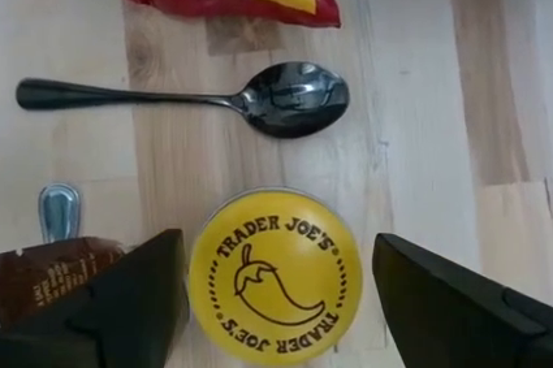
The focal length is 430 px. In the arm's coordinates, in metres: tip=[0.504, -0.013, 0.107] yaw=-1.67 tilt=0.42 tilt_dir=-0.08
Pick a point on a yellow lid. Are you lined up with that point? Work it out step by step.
Yellow lid: pixel (276, 271)
Going straight down, the gripper lands at: (280, 248)
Offset right in the image: about 0.000 m
Offset up in the image: about -0.006 m
Image right, in the arm's axes = (cos(yaw), sin(yaw)) = (cos(-1.67), sin(-1.67)) = (-0.099, -0.995)
Image up, in the arm's axes = (-sin(yaw), cos(yaw)) = (0.995, -0.099)
Move = offset right * image right + offset up * image up = 0.000 * (-0.099, -0.995) + (-0.006) * (0.995, -0.099) = (-0.006, 0.001) m
Target = tip + move = (0.504, -0.013) + (-0.006, 0.001) = (0.498, -0.012) m
Distance to move = sqrt((-0.006)^2 + 0.001^2) = 0.006 m
Lined up (within 0.02 m)? 0.006 < 0.02, so yes
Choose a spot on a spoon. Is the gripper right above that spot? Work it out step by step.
Spoon: pixel (294, 99)
Going straight down, the gripper lands at: (280, 248)
Offset right in the image: about 0.015 m
Offset up in the image: about 0.063 m
Image right, in the arm's axes = (cos(yaw), sin(yaw)) = (cos(-1.67), sin(-1.67)) = (-0.099, -0.995)
Image up, in the arm's axes = (-sin(yaw), cos(yaw)) = (0.995, -0.099)
Move = offset right * image right + offset up * image up = 0.015 * (-0.099, -0.995) + 0.063 * (0.995, -0.099) = (0.061, -0.021) m
Target = tip + move = (0.504, -0.013) + (0.061, -0.021) = (0.565, -0.034) m
Distance to move = sqrt(0.061^2 + (-0.021)^2) = 0.065 m
Lined up (within 0.02 m)? 0.065 >= 0.02, so no
